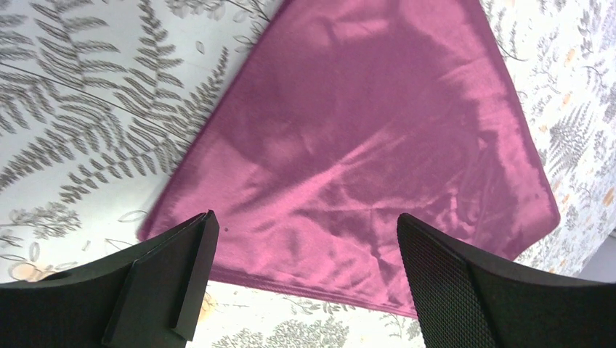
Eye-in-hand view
Operator: How far past the fingertips, in the pointing direction, is the thin cloth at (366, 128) in millimetres? No need to be exact. Say it as you would aloud.
Robot: Eighty millimetres.
Operator: what sideways move puts the gripper in line with the thin cloth in millimetres? No need to be exact. Say it as you would aloud.
Robot: Forty-one millimetres to the right.
